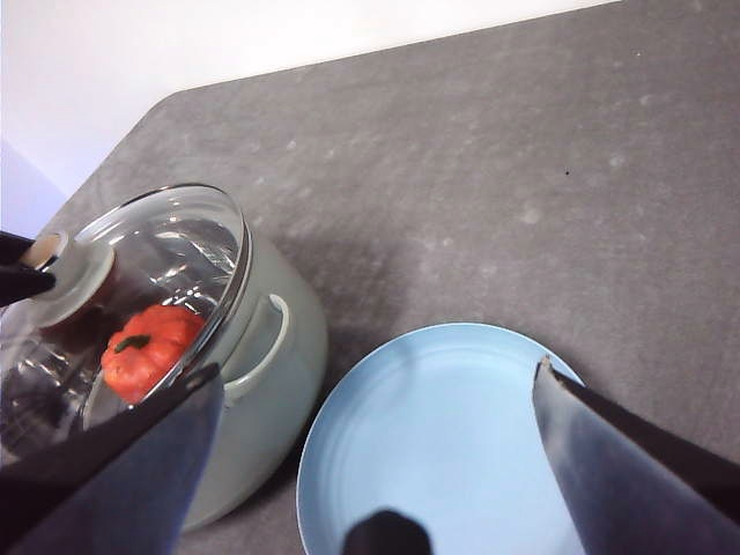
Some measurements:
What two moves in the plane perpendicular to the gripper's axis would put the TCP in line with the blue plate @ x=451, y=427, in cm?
right by 5.0 cm, down by 15.5 cm
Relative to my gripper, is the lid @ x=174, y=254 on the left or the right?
left
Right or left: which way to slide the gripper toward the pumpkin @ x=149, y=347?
left
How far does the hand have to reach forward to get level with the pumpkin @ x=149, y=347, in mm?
216 mm
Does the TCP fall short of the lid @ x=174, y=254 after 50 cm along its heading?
no
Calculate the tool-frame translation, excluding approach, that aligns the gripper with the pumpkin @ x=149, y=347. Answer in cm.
left by 16.3 cm, down by 11.1 cm
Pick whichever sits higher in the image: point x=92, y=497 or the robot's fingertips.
the robot's fingertips
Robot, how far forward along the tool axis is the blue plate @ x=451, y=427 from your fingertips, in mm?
181 mm
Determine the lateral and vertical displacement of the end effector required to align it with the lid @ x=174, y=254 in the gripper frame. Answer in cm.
left by 18.0 cm, down by 7.7 cm
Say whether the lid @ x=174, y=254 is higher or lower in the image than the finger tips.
higher
